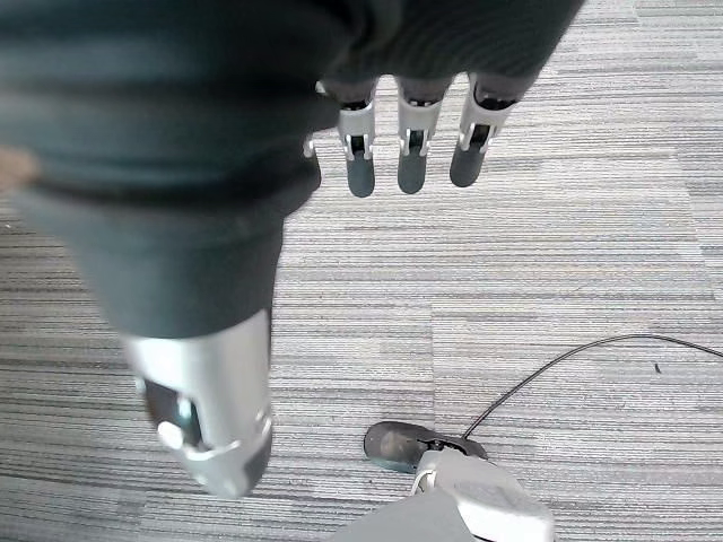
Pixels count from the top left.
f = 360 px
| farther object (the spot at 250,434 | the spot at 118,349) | The spot at 118,349. |
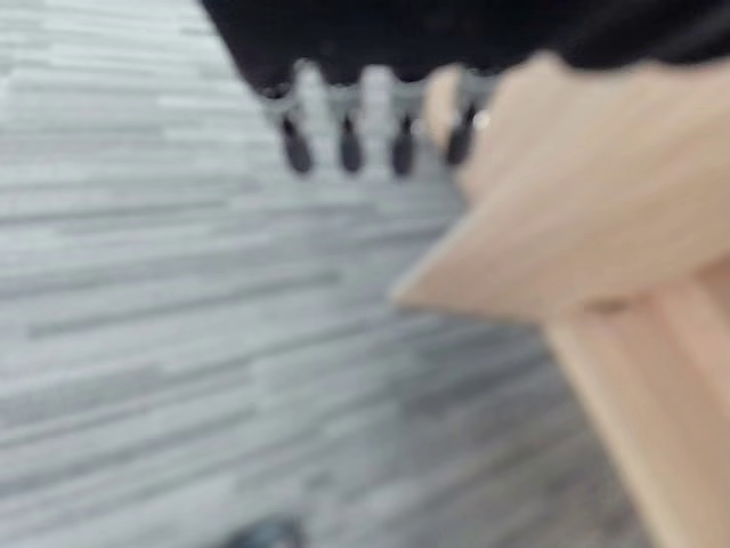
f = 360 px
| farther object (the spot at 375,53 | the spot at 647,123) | The spot at 647,123. |
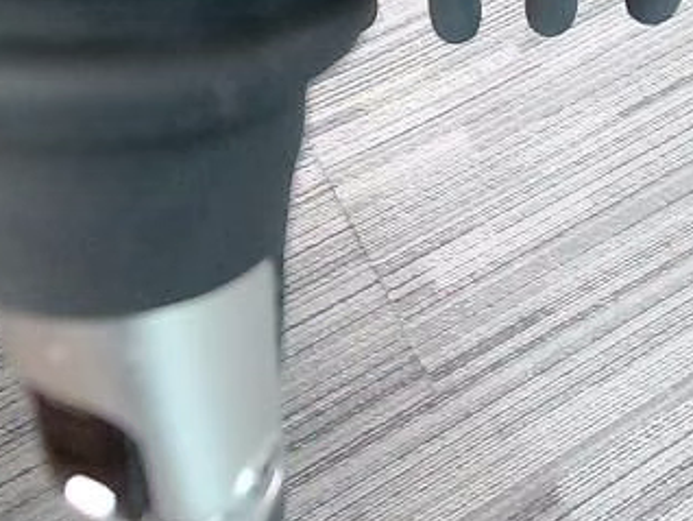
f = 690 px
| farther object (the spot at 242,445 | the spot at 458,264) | The spot at 458,264. |
